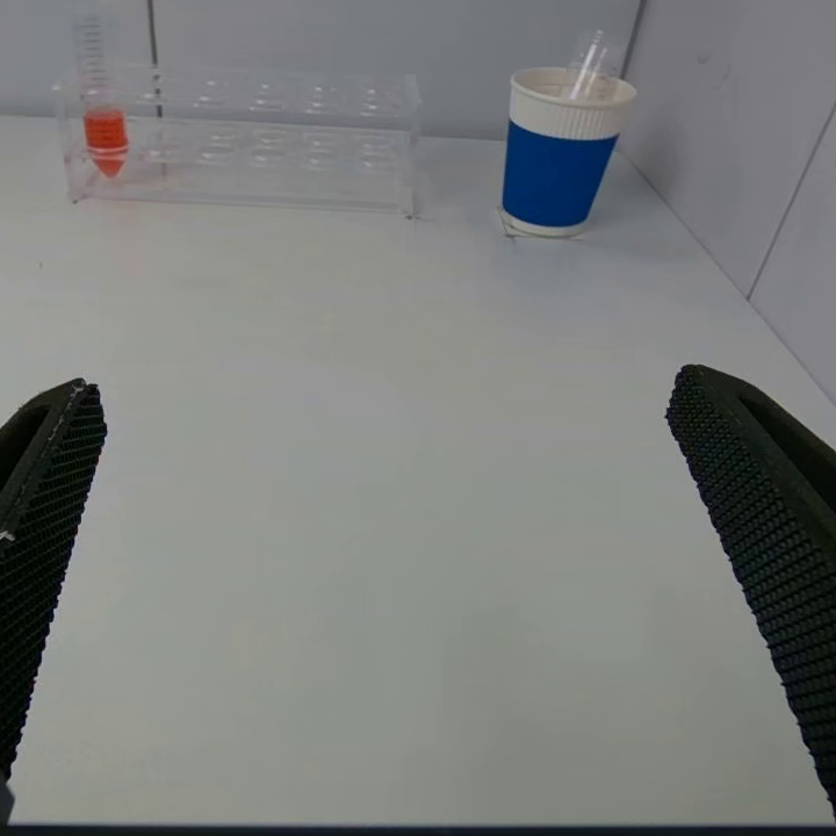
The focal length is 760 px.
### will need to grip the blue paper cup, how wide is it
Answer in cm.
6.3cm

### Depth estimate for the blue paper cup, please. Answer in cm.
45.4cm

